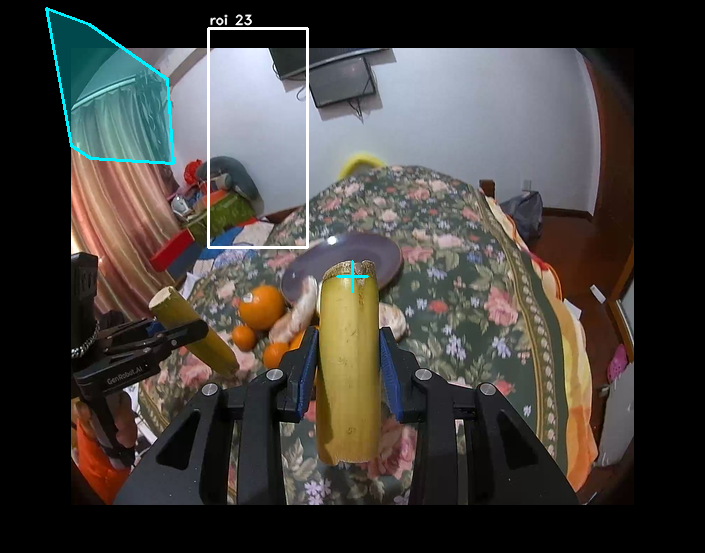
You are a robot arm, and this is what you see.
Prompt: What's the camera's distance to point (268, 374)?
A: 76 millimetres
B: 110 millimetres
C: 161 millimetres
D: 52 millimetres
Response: A

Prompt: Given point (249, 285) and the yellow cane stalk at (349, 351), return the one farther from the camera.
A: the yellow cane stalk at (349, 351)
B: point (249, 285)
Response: B

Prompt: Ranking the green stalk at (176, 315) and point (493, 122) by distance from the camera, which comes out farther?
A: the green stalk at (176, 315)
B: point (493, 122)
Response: B

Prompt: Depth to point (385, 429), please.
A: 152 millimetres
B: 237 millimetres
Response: A

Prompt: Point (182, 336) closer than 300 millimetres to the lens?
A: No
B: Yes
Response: B

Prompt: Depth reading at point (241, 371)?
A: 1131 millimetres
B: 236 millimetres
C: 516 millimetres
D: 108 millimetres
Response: B

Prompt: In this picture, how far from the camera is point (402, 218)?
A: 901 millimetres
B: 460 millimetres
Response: B

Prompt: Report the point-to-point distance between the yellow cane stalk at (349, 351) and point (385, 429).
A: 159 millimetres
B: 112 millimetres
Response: B

